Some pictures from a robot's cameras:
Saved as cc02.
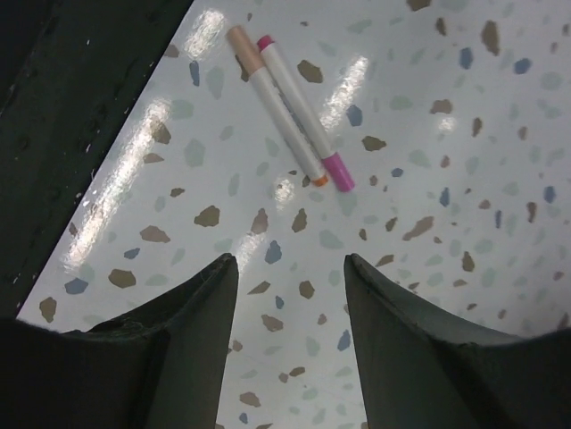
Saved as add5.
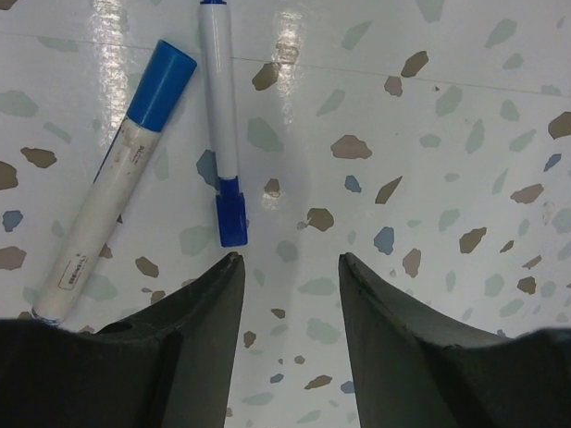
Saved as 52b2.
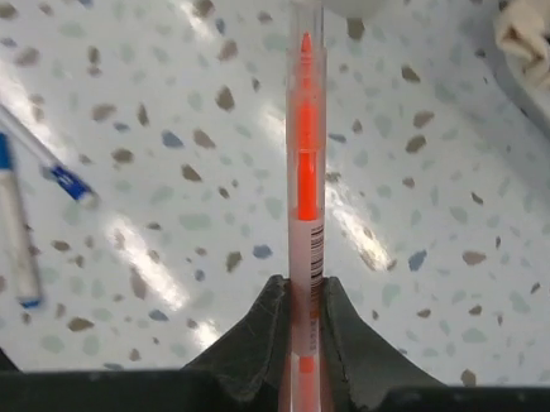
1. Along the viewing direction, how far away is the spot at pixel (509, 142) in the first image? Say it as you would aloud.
Two hundred ninety-three millimetres.
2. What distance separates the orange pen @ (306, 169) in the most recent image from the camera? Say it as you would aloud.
One hundred twenty-one millimetres.
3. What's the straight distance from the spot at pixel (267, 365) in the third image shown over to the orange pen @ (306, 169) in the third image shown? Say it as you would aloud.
Fifty-four millimetres.
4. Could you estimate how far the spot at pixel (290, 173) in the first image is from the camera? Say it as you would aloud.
Two hundred sixty-five millimetres.
